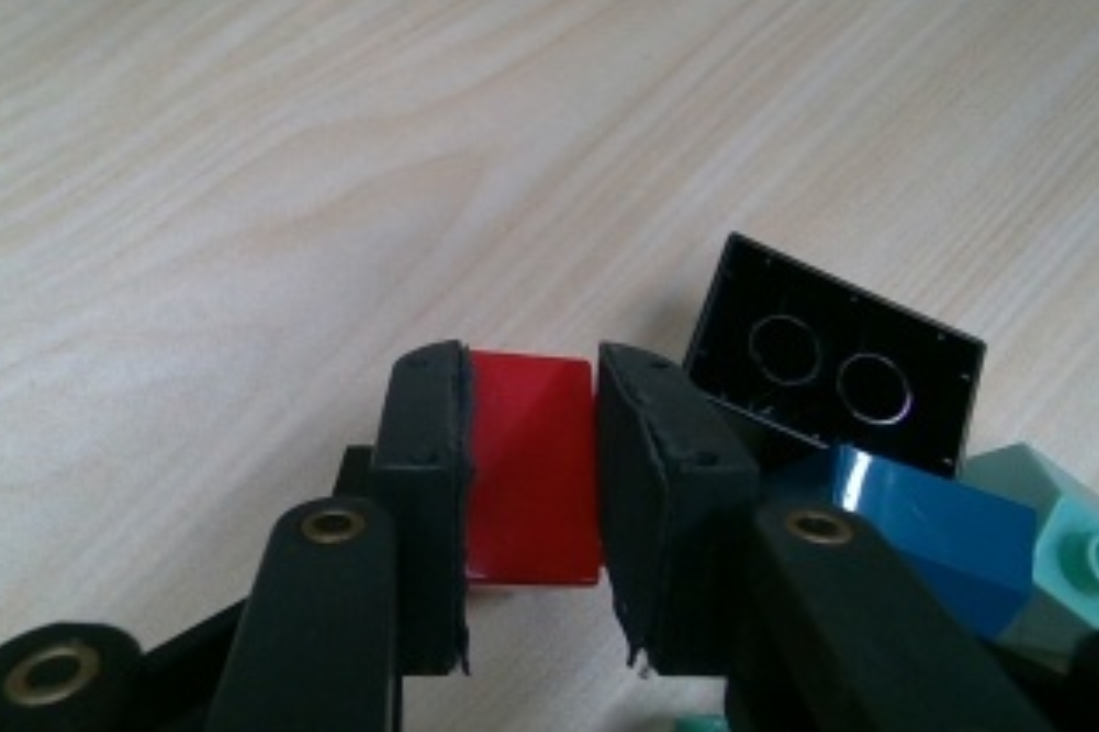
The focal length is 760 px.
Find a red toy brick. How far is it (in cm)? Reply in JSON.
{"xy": [530, 467], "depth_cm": 10.6}
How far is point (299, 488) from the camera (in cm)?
13.5
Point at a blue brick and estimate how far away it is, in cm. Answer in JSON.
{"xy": [932, 520], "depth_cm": 11.0}
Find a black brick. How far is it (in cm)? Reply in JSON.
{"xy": [831, 358], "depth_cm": 12.9}
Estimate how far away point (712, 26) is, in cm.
18.0
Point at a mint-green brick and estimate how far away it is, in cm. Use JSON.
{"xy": [1097, 544], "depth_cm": 11.1}
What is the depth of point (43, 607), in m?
0.12
